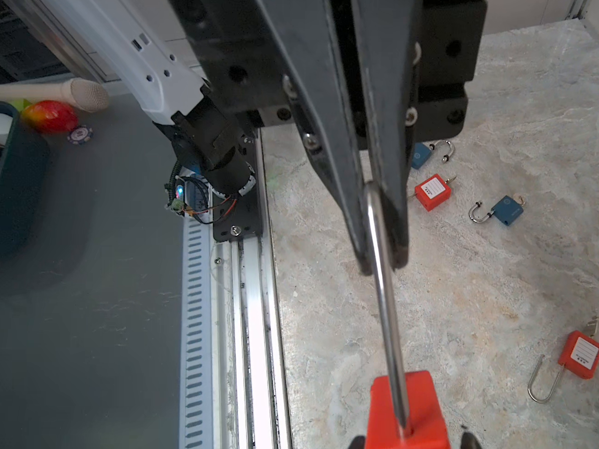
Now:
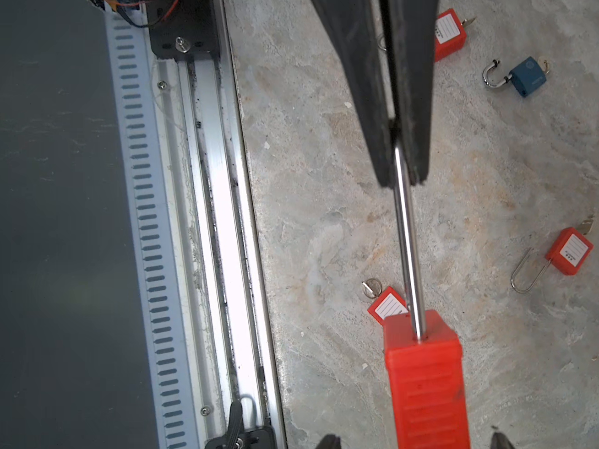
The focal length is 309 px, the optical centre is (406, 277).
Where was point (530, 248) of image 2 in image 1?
[541, 355]
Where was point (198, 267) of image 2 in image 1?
[232, 409]
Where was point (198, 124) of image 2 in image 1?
[242, 285]
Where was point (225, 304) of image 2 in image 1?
[253, 444]
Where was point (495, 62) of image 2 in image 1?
[478, 204]
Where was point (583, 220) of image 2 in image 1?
[588, 322]
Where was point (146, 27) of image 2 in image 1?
[211, 223]
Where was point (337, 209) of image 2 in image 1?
[354, 340]
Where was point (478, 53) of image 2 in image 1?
[463, 199]
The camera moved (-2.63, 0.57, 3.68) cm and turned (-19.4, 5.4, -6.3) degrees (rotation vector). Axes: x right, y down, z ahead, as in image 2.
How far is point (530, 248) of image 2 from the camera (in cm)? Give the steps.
Same point in image 1: (541, 355)
Lens distortion: small
Corrected for the turn = (541, 355) rotated by (19.4, -5.4, 6.3) degrees = (501, 260)
Parallax in x = 501 - 530 = -29 px
Pixels from centre = 501 - 406 = 95 px
Depth = (focal length * move right - pixels from centre * move ahead) / parallax = (309 * (-2.63) - 95 * 3.68) / (-29) = (-812.67 - 349.6) / (-29) = -1162.27 / (-29) = 40.1 cm
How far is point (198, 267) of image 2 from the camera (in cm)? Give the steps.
Same point in image 1: (232, 409)
Lens distortion: small, but non-square pixels can throw off triangulation
Depth by eye: about 35.6 cm
